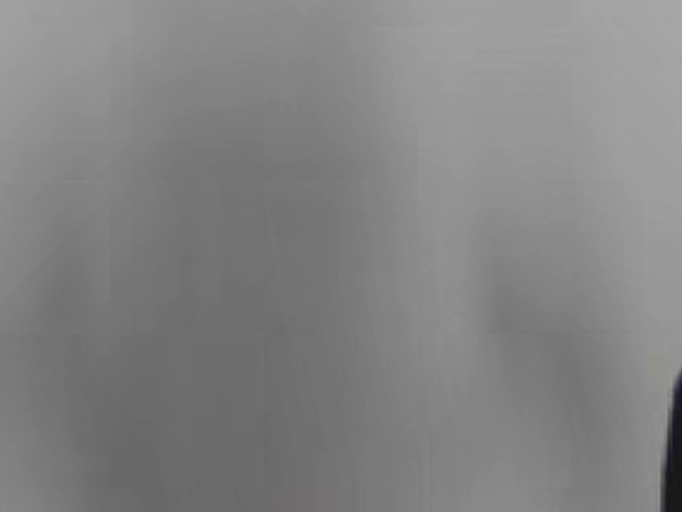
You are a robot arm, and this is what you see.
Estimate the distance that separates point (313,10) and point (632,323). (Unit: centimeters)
~9.4 cm
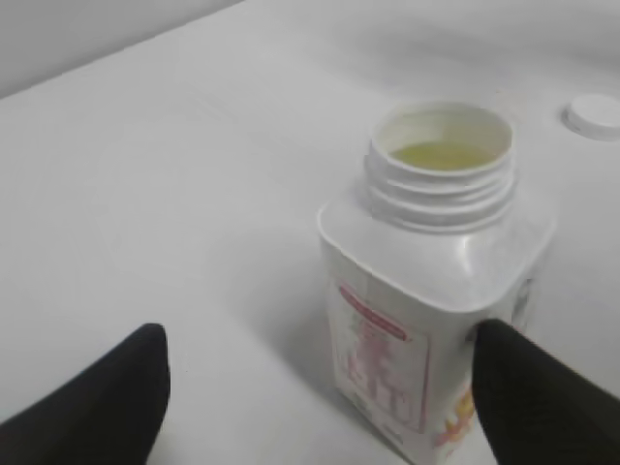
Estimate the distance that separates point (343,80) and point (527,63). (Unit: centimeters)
~15.7 cm
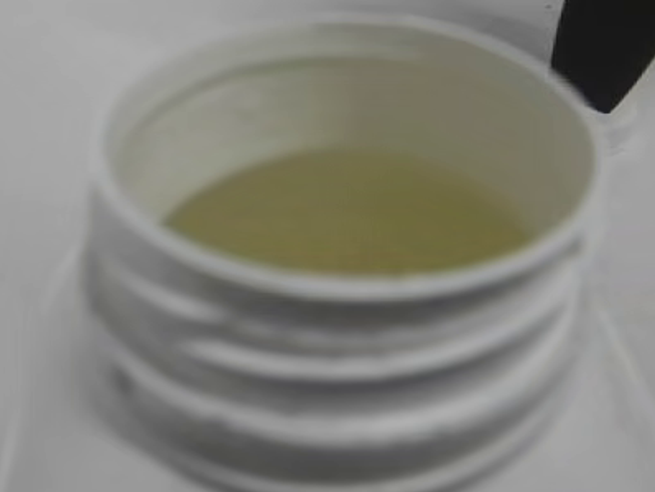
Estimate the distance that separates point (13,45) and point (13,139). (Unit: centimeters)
~5.3 cm
